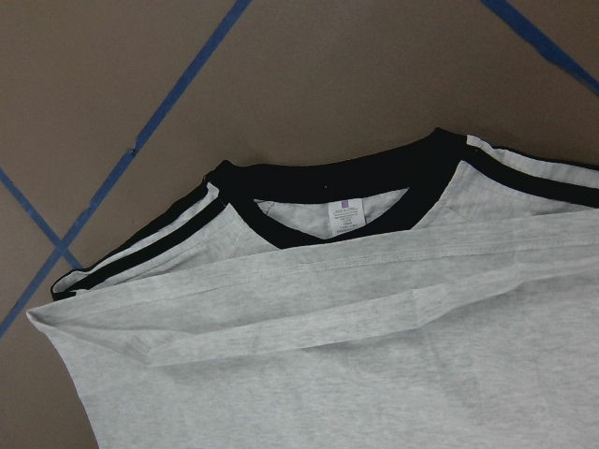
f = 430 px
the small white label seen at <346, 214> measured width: 0.026 m
